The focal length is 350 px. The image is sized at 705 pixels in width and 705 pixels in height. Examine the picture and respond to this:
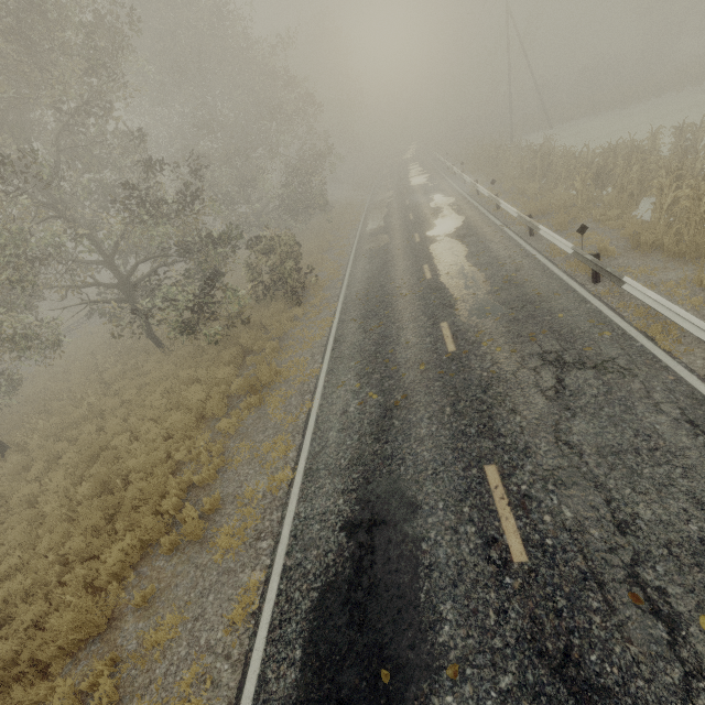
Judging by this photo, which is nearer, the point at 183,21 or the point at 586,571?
the point at 586,571

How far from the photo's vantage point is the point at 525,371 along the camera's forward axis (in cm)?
734

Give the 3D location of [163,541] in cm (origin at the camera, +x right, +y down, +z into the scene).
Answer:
(-367, 367, 686)

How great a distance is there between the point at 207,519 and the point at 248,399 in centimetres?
352

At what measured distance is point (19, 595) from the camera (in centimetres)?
702

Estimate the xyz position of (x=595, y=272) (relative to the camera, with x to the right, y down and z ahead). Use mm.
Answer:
(6514, -2142, 9453)

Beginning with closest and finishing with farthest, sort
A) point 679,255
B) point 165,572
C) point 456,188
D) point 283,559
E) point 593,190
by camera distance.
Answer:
point 283,559, point 165,572, point 679,255, point 593,190, point 456,188

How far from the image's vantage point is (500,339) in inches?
336

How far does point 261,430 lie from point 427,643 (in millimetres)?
6177

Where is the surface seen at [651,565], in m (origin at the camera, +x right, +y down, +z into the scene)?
(3.44, 2.45, 4.05)

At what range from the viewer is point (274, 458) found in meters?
8.10

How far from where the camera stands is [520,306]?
31.2 feet

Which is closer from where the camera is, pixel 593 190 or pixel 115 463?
pixel 115 463

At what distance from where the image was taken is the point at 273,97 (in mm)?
21922

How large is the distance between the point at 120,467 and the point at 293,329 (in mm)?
7204

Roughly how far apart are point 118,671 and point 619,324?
11147mm

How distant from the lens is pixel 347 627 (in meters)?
4.59

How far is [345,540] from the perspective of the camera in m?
5.61

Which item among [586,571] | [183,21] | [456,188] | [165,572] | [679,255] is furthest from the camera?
[456,188]

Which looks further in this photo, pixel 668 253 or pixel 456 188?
pixel 456 188

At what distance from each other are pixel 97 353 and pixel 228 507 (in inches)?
675

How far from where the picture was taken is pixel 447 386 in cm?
776
